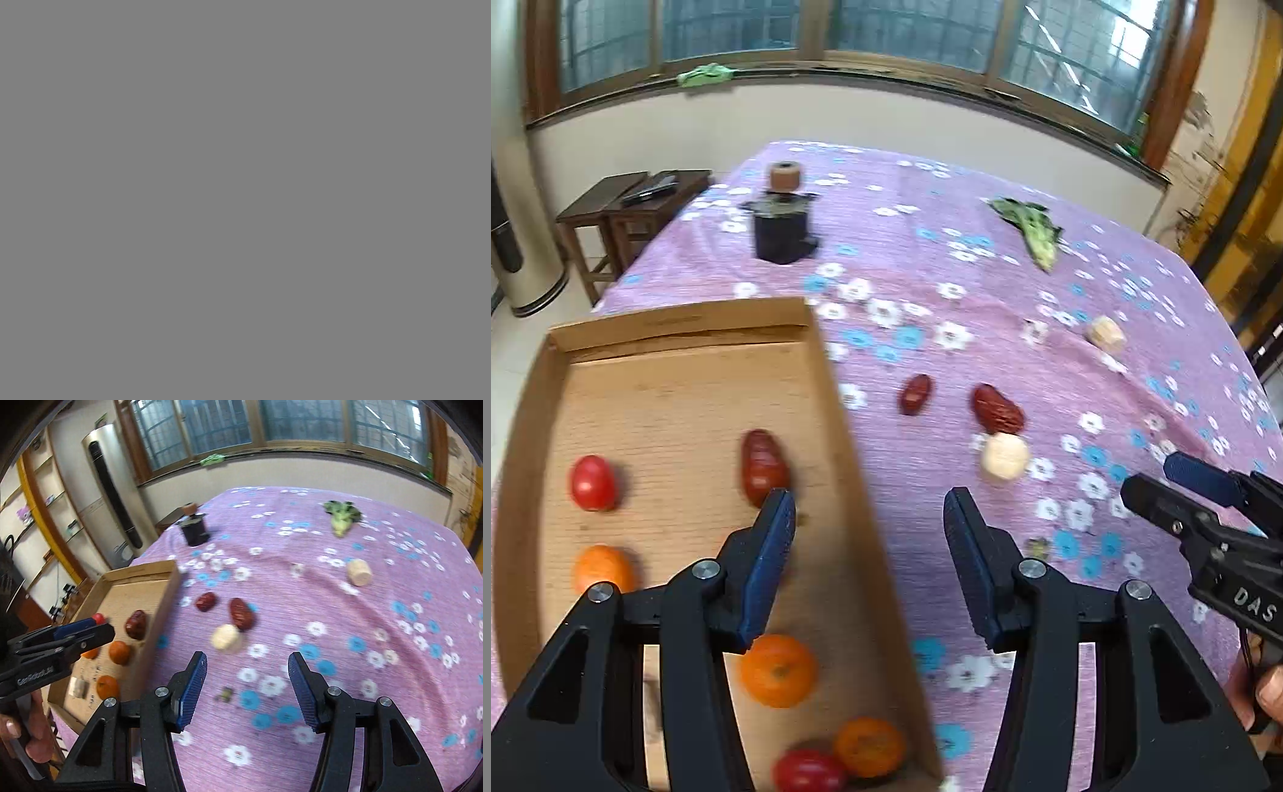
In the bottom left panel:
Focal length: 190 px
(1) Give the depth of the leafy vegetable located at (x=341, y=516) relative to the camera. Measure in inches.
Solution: about 12.8 in
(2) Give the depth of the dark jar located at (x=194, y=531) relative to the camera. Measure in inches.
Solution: about 14.0 in
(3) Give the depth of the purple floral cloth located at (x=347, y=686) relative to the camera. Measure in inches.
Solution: about 6.2 in
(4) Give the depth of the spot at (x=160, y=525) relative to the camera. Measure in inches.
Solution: about 52.7 in
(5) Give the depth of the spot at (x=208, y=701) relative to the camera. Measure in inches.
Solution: about 6.9 in
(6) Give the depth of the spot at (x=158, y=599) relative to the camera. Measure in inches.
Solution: about 11.3 in
